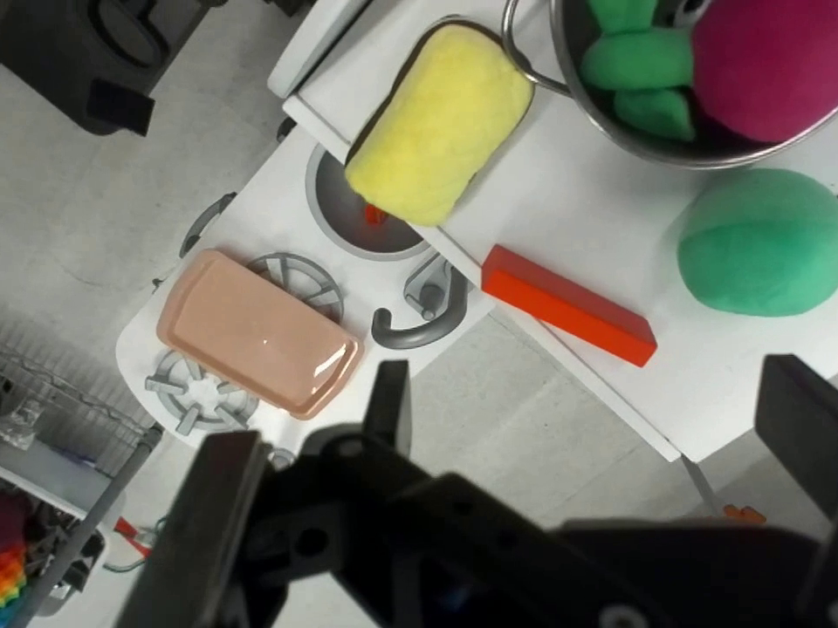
Input: With the camera turned upside down around its lens axis, which side of the magenta plush would the red block located at x=569, y=306 be on, right or left?
Options: right | left
Output: right
Input: If I tell a helper to swap the red block located at x=569, y=306 with the separate green soft toy, in which direction would they carry the separate green soft toy across the image, right or left?
Options: left | right
Output: left
Input: If the camera moved only as far as the red block located at x=569, y=306 is away, would it still fall short of the magenta plush?
Options: yes | no
Output: no
Input: Reading the image line by line, starting at the top like a page of text, which of the separate green soft toy or the magenta plush comes later?
Options: the separate green soft toy | the magenta plush
Output: the separate green soft toy
Input: If the magenta plush and the red block located at x=569, y=306 swapped places, would the magenta plush end up closer to the camera than it is now?
Options: no | yes
Output: no
